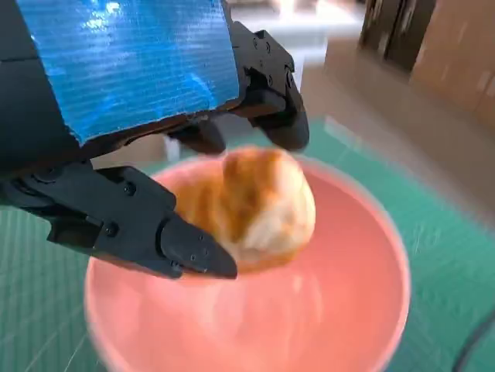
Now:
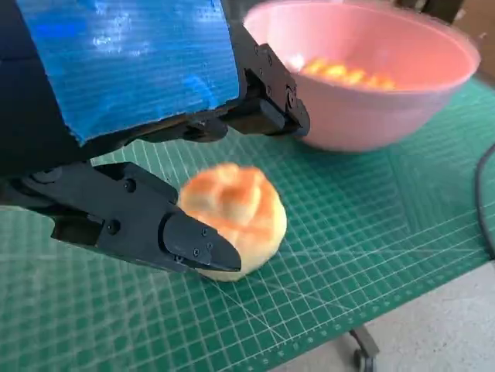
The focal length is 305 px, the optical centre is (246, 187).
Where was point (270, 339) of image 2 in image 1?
out of view
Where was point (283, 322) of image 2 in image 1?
out of view
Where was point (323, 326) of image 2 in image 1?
out of view
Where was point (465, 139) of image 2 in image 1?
[428, 303]
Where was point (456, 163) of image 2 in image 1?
[418, 357]
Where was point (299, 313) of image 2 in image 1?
out of view
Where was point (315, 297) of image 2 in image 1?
out of view
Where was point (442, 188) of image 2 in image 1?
out of view
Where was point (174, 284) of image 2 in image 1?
out of view
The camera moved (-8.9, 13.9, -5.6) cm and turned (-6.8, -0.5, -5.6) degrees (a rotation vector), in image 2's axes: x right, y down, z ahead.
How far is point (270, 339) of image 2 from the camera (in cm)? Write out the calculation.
In image 1: out of view, so can't triangulate
Estimated depth ≈ 17.6 cm
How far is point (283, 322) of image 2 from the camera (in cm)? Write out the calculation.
In image 1: out of view, so can't triangulate
Estimated depth ≈ 18.3 cm
